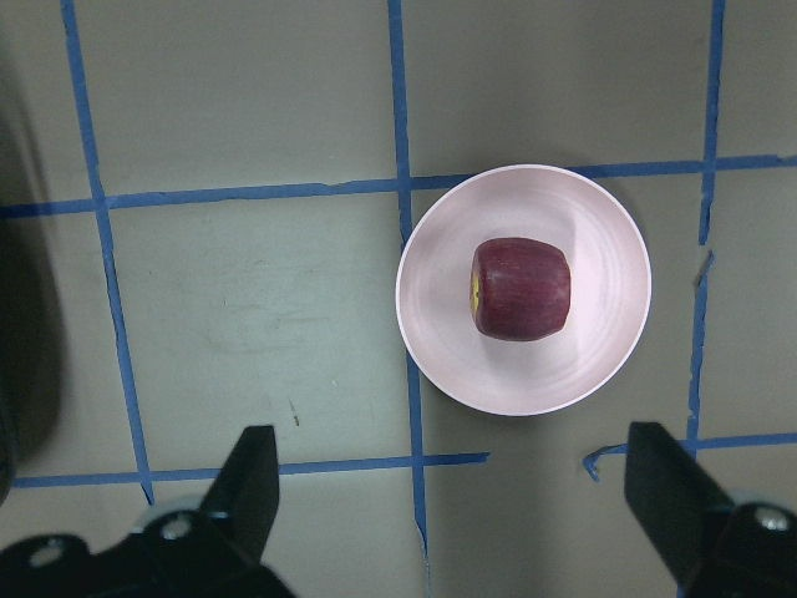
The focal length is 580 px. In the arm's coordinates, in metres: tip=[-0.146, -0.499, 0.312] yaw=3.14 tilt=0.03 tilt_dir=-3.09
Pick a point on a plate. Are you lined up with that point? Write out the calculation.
Plate: at (546, 204)
Going straight down, the gripper lands at: (421, 266)
Offset right in the image ≈ 0.099 m
Offset up in the image ≈ 0.045 m
Image right, in the arm's axes = (cos(yaw), sin(yaw)) = (cos(3.14), sin(3.14)) = (-1.000, 0.002)
Image up, in the arm's axes = (-sin(yaw), cos(yaw)) = (-0.002, -1.000)
Move = offset right × image right + offset up × image up = 0.099 × (-1.000, 0.002) + 0.045 × (-0.002, -1.000) = (-0.099, -0.045) m
Goal = tip + move = (-0.146, -0.499) + (-0.099, -0.045) = (-0.245, -0.544) m
Distance to move = √((-0.099)² + (-0.045)²) = 0.109 m
Lined up (within 0.02 m)? 0.109 ≥ 0.02, so no
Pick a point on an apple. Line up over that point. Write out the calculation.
Apple: at (518, 274)
Going straight down, the gripper lands at: (421, 266)
Offset right in the image ≈ 0.065 m
Offset up in the image ≈ 0.003 m
Image right, in the arm's axes = (cos(yaw), sin(yaw)) = (cos(3.14), sin(3.14)) = (-1.000, 0.002)
Image up, in the arm's axes = (-sin(yaw), cos(yaw)) = (-0.002, -1.000)
Move = offset right × image right + offset up × image up = 0.065 × (-1.000, 0.002) + 0.003 × (-0.002, -1.000) = (-0.065, -0.003) m
Goal = tip + move = (-0.146, -0.499) + (-0.065, -0.003) = (-0.211, -0.502) m
Distance to move = √((-0.065)² + (-0.003)²) = 0.065 m
Lined up before the move (within 0.02 m)? 0.065 ≥ 0.02, so no
